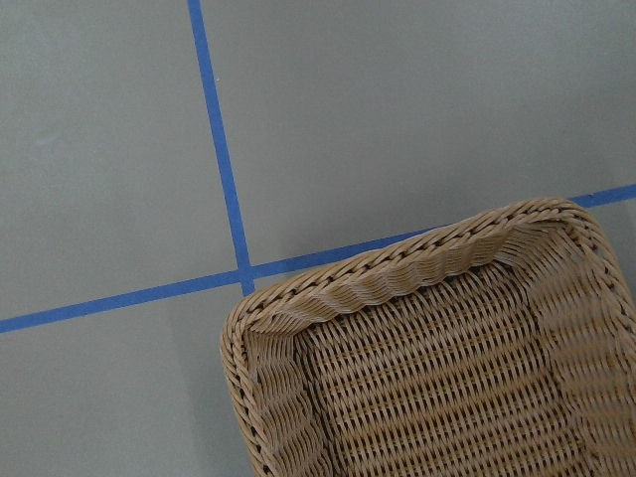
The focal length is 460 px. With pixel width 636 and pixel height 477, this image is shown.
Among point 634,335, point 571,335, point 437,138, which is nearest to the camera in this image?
point 634,335

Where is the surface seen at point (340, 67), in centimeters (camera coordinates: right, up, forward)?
(1.8, 14.0, 37.1)

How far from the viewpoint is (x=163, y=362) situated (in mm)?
356

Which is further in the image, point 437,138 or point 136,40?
point 136,40

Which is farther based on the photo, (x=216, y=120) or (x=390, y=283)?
(x=216, y=120)

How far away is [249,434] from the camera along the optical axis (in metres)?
0.279

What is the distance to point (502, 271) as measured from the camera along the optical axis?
12.87 inches

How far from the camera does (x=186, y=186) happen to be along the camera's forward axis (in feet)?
1.214

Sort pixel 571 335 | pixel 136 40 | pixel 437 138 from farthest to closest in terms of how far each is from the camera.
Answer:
1. pixel 136 40
2. pixel 437 138
3. pixel 571 335

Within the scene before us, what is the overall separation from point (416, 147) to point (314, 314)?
15.3cm

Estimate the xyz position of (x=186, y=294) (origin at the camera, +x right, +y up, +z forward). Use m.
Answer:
(-0.103, -0.042, 0.361)

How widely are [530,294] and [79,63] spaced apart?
1.317ft

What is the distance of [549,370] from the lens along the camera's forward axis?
31.9 centimetres

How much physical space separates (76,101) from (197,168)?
4.74 inches

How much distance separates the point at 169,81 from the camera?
1.247 feet

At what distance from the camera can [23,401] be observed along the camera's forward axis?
1.183 feet

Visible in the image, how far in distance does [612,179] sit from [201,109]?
0.325 meters

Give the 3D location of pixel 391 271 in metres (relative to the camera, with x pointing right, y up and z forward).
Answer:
(0.047, -0.020, 0.294)

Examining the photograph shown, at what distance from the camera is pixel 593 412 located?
11.60 inches

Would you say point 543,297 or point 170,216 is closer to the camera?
point 543,297

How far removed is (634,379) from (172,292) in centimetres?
31.5

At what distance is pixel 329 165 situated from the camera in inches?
14.32

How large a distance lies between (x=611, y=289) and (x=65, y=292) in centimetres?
38.8
